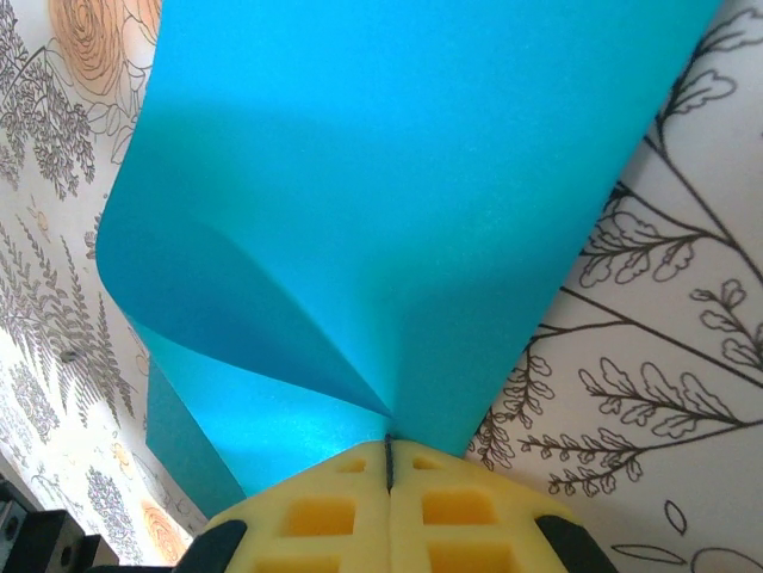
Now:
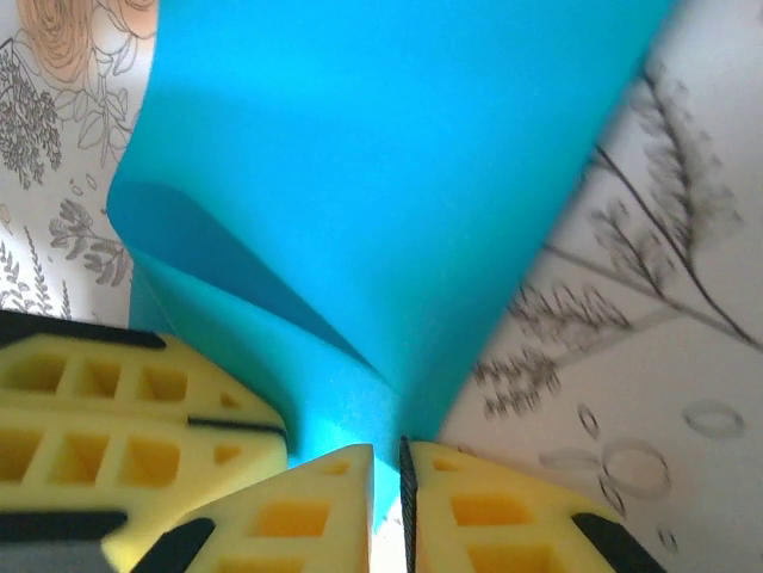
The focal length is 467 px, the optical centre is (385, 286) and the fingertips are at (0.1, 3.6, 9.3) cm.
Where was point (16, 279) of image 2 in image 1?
[54, 286]
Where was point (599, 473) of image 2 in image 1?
[685, 571]
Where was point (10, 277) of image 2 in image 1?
[48, 283]
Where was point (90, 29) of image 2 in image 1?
[121, 41]
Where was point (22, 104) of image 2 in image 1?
[55, 114]
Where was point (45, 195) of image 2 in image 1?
[80, 206]
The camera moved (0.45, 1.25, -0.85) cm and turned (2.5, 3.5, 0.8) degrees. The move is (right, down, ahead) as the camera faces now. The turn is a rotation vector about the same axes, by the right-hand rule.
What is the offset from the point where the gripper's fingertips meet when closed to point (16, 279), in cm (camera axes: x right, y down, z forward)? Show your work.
Same point in image 1: (54, 286)
Lens distortion: small
Without the rotation = (54, 286) rotated by (-2.5, -3.5, -0.8) degrees = (9, 312)
Shift in y = 312 - 279 = 33 px
Pixels from centre = 312 - 286 = 26 px
Depth = (focal length * move down - pixels from centre * move ahead) / shift = (467 * 1.25 - 26 * (-0.85)) / 33 = (583.75 - (-22.1)) / 33 = 605.85 / 33 = 18.4 cm
Right of the camera ~ -14.8 cm
Down from the camera ~ -0.2 cm
From the fingertips = (right, down, depth) - fingertips = (-14.8, -0.2, 18.4) - (0.1, 3.6, 9.3) = (-14.9, -3.8, 9.1) cm
Between the fingers? no
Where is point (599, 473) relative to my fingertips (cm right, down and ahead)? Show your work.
Same point in image 1: (685, 571)
Lens distortion: small
Without the rotation = (685, 571) rotated by (-2.5, -3.5, -0.8) degrees = (658, 584)
Shift in y = 584 - 473 = 111 px
Pixels from centre = 584 - 286 = 298 px
Depth = (focal length * move down - pixels from centre * move ahead) / shift = (467 * 1.25 - 298 * (-0.85)) / 111 = (583.75 - (-253.3)) / 111 = 837.05 / 111 = 7.5 cm
Right of the camera = (x - centre x) * depth / focal length = (599 - 385) * 7.5 / 467 = 3.4 cm
Down from the camera = (y - centre y) * depth / focal length = (473 - 286) * 7.5 / 467 = 3.0 cm
From the fingertips = (right, down, depth) - fingertips = (3.4, 3.0, 7.5) - (0.1, 3.6, 9.3) = (3.3, -0.6, -1.8) cm
Between the fingers? maybe
